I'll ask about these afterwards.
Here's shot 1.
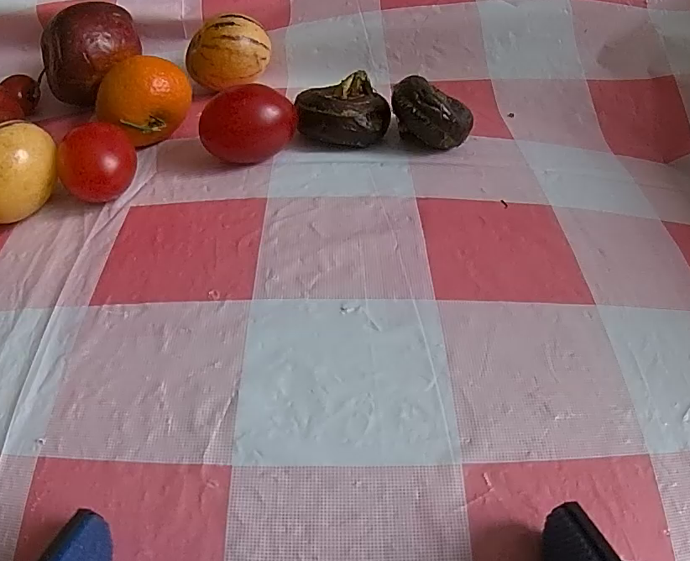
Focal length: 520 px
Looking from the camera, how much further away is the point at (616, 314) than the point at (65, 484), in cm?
Around 4.6 cm
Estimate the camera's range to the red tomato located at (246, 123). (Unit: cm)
Around 19.9 cm
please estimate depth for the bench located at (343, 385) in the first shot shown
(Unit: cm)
Around 13.7 cm
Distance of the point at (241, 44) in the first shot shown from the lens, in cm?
Around 24.6 cm
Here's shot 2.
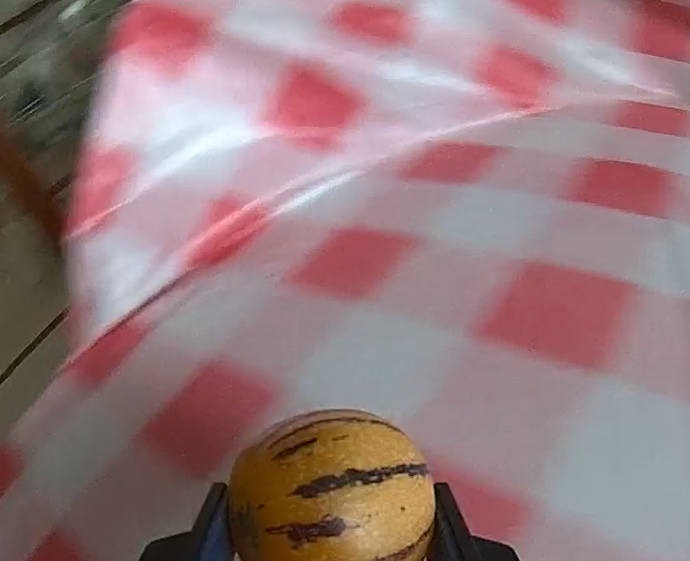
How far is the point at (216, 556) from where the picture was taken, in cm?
Around 8.8 cm
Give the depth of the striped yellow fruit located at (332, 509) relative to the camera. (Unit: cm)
Around 8.6 cm
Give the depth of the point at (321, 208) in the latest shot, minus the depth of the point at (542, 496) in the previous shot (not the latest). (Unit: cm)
21.9 cm
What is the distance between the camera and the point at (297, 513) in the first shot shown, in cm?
Around 11.0 cm
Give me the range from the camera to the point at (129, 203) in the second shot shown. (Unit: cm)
Around 30.1 cm
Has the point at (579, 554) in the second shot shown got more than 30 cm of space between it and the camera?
No
